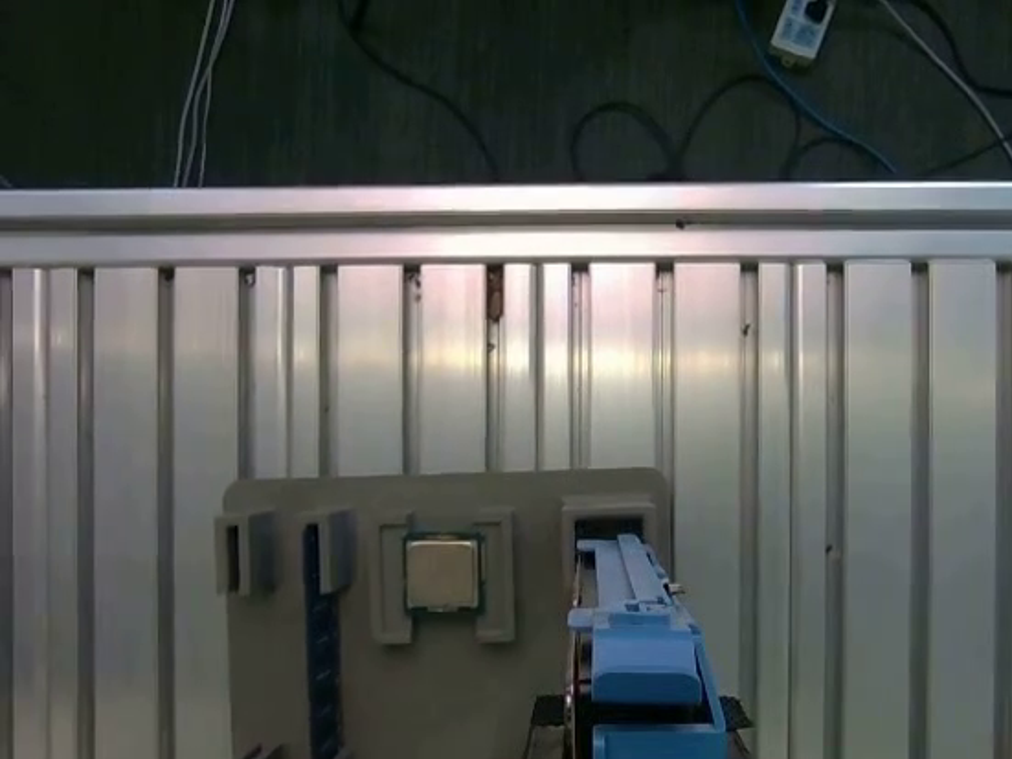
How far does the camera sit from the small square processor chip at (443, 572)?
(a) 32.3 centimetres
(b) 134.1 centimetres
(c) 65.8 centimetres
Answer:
(a)
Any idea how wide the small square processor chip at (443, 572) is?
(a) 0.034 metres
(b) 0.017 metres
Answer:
(a)
